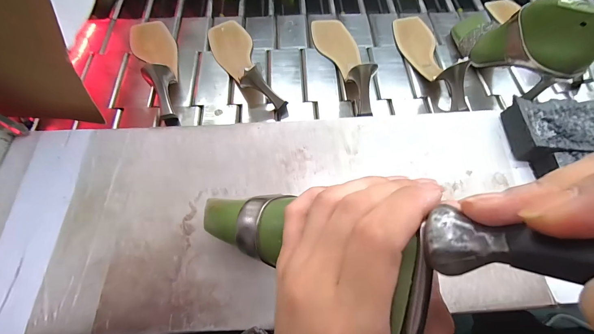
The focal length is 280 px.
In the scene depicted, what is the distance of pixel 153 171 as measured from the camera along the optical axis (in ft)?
1.135

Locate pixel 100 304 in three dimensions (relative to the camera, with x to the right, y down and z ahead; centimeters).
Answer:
(-20.3, 14.2, 28.7)

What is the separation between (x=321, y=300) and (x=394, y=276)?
3.3cm

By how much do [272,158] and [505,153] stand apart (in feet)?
1.019

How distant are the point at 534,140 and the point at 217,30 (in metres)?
0.540

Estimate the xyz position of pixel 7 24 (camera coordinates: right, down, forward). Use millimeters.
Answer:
(-305, -150, 294)

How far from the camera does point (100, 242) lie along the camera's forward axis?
31.3 centimetres

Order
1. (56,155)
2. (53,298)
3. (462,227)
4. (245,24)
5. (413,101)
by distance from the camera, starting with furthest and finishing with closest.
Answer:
(245,24) → (413,101) → (56,155) → (53,298) → (462,227)

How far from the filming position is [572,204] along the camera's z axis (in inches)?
3.19

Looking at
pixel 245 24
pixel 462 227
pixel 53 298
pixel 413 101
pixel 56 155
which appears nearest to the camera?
pixel 462 227

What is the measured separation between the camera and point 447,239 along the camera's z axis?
10.9 centimetres

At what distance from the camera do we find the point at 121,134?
1.222ft

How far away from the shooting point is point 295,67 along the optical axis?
506 mm

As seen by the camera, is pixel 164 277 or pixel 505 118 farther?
pixel 505 118

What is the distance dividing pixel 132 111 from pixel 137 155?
0.490 feet

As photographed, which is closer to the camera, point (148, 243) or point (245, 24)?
point (148, 243)

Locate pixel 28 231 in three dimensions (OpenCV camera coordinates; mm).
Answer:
(-304, 73, 315)

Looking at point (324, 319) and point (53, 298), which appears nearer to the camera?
point (324, 319)

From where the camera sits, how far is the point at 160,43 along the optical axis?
50.9cm

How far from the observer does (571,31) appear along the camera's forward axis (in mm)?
373

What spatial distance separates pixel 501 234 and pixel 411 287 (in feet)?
0.140

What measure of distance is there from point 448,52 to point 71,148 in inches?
25.63

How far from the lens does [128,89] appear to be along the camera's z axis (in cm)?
48.4
